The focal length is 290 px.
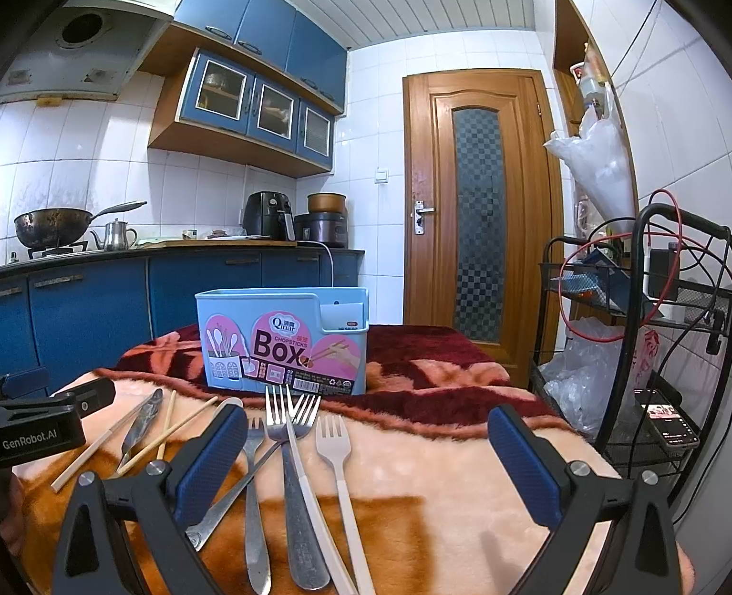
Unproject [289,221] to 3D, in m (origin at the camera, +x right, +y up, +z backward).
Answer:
(-0.365, 0.369, -1.349)

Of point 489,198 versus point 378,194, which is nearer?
point 489,198

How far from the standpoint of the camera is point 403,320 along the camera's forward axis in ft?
5.361

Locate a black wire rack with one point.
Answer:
(652,335)

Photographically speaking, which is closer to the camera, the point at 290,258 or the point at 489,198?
the point at 290,258

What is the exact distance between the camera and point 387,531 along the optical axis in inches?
4.55

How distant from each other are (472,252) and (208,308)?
1.367m

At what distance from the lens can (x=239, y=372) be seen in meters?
0.286

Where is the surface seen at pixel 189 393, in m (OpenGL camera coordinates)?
(-0.190, -0.099, -0.260)

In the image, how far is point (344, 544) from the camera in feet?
0.348

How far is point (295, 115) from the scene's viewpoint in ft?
4.573

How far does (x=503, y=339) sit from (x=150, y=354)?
1.488m

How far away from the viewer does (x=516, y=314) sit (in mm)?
1361

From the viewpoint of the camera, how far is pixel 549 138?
117.1 centimetres

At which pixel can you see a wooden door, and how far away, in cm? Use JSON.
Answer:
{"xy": [479, 211], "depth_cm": 138.1}

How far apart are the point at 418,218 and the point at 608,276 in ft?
4.230

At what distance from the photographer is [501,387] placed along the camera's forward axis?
294 millimetres

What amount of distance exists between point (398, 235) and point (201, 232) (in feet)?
3.519

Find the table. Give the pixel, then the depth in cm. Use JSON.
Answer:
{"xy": [460, 492], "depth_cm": 14.4}

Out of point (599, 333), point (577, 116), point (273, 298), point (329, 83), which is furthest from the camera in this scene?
point (329, 83)
